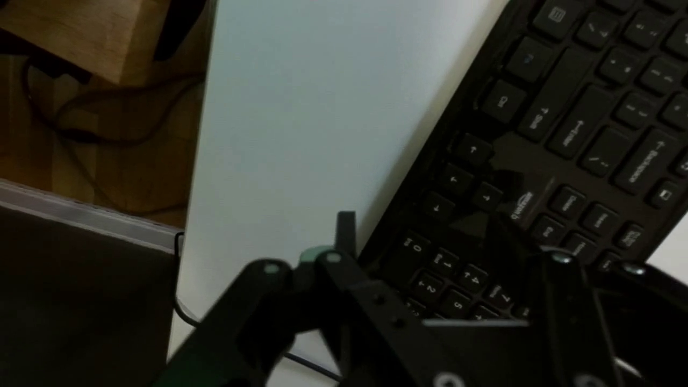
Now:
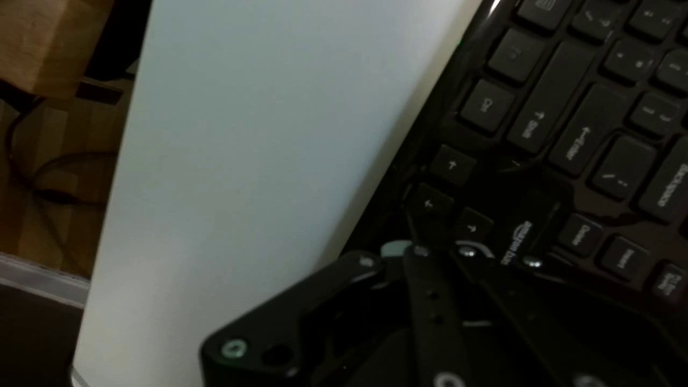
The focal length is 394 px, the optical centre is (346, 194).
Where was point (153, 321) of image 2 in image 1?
[236, 265]
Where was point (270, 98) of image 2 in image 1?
[322, 90]
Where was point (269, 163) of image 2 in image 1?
[322, 143]
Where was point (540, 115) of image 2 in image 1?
[545, 110]
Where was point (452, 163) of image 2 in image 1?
[473, 148]
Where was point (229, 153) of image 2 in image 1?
[290, 136]
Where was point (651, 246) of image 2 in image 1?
[621, 211]
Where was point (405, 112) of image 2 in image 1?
[435, 101]
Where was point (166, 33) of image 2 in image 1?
[231, 33]
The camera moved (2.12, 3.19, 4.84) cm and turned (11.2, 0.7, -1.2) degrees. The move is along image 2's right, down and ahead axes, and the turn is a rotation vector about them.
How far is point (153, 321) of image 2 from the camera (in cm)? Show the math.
Match in image 1: (236, 265)
Lens distortion: small
Corrected for the turn = (236, 265) rotated by (-11.2, -0.7, 1.2) degrees = (222, 346)
Disparity in x = 222 − 153 = 69 px
Pixels from centre = 222 − 346 = -124 px
Depth = (focal length × move right − pixels from centre × move ahead) / disparity = (394 × 2.12 − (-124) × 4.84) / 69 = (835.28 − (-600.16)) / 69 = 1435.44 / 69 = 20.8 cm
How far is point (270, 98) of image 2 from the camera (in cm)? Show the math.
Match in image 1: (322, 90)
Lens distortion: small
Corrected for the turn = (322, 90) rotated by (-11.2, -0.7, 1.2) degrees = (319, 169)
Disparity in y = 169 − 98 = 71 px
Pixels from centre = 169 − 194 = -25 px
Depth = (focal length × move down − pixels from centre × move ahead) / disparity = (394 × 3.19 − (-25) × 4.84) / 71 = (1256.86 − (-121)) / 71 = 1377.86 / 71 = 19.4 cm
